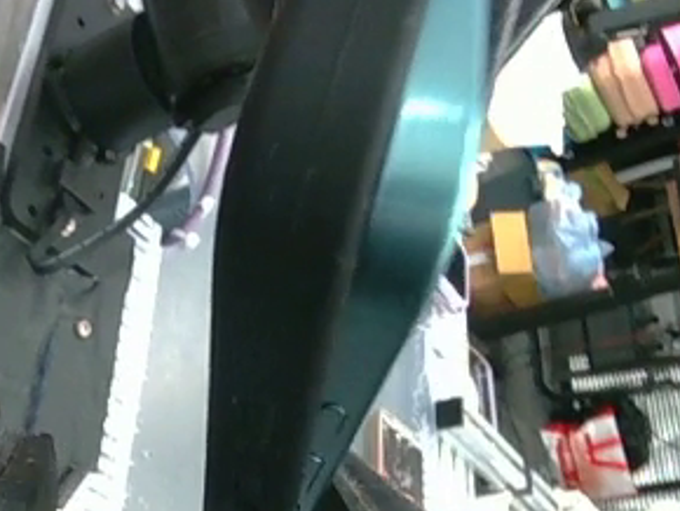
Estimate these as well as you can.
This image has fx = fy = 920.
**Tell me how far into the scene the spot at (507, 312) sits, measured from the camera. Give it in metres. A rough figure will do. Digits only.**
3.47

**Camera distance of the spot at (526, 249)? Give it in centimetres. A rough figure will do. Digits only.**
332

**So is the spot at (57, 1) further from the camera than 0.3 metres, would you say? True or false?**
True

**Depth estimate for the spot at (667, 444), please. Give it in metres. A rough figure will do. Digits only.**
3.97

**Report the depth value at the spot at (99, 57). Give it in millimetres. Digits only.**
473

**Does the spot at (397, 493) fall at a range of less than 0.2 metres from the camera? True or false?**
True

